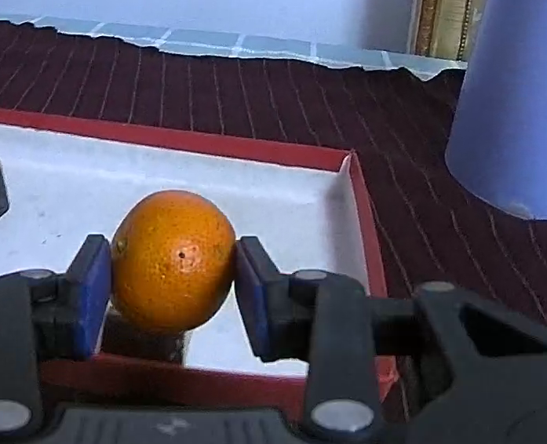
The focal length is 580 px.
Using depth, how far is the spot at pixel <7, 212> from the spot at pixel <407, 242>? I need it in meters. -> 0.238 m
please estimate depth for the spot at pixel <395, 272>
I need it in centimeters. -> 32.0 cm
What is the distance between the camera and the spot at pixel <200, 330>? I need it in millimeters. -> 267 mm
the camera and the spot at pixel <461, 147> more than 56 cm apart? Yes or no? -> No
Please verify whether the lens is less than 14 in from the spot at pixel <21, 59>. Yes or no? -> No
